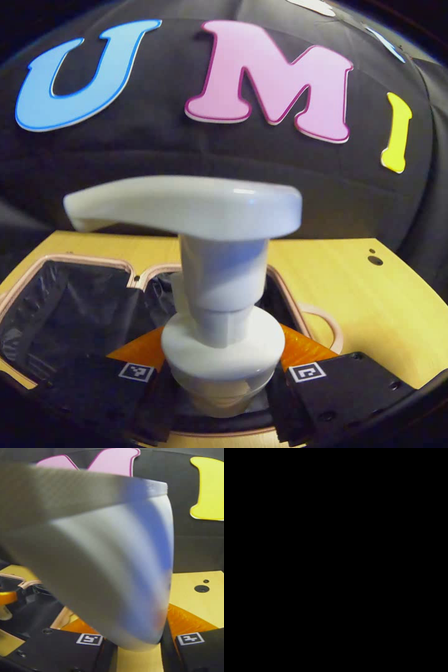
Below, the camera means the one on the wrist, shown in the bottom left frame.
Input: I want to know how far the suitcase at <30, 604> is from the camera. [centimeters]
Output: 38 cm.
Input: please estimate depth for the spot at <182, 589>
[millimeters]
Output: 437 mm.
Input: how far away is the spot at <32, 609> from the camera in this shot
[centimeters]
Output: 36 cm.
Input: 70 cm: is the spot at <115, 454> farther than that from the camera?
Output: No.
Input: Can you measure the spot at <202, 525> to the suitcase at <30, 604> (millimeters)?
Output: 654 mm.
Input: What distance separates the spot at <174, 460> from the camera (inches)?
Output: 12 in.
